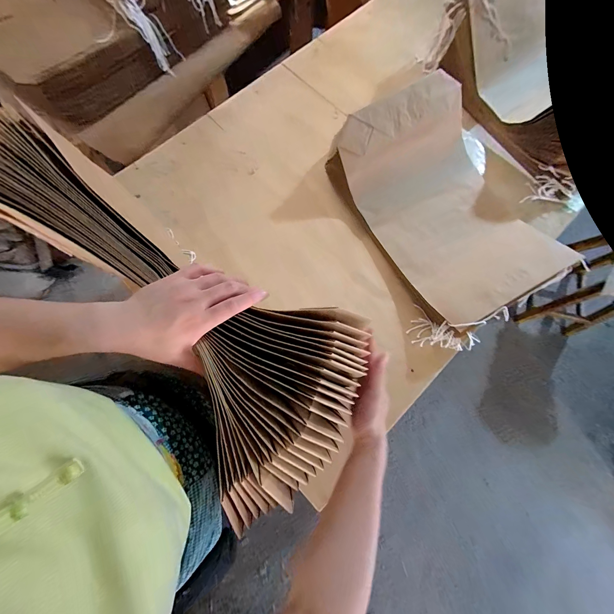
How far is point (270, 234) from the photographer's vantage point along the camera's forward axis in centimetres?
75.0

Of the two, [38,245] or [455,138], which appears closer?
[455,138]

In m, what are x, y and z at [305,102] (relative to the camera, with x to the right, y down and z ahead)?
(-0.003, -0.607, 0.800)

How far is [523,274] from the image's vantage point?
61.1 cm

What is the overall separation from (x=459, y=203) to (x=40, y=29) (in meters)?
1.43

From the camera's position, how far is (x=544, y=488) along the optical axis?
3.322 ft

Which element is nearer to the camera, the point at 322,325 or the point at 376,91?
the point at 322,325

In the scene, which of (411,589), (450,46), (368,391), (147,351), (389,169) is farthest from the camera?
(411,589)

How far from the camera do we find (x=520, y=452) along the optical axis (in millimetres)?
1119

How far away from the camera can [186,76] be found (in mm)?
1030

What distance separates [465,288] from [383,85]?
0.73m

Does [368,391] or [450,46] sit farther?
[450,46]

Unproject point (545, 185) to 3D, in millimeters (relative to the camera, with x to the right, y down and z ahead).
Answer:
(645, -328, 729)

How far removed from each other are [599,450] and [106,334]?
165.1 centimetres

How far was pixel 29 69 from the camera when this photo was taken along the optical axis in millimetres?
951

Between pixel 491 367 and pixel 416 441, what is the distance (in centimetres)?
51.5

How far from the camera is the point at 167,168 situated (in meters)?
0.77

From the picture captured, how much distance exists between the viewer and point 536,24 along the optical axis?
2.440ft

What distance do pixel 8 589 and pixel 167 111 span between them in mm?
1359

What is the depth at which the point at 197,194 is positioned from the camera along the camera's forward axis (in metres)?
0.77

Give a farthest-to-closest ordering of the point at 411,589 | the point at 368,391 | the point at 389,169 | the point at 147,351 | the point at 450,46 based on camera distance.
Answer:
the point at 411,589 → the point at 450,46 → the point at 389,169 → the point at 368,391 → the point at 147,351

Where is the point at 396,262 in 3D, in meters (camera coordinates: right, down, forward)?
(0.228, -0.113, 0.686)

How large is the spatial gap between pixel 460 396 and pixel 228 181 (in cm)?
139.7
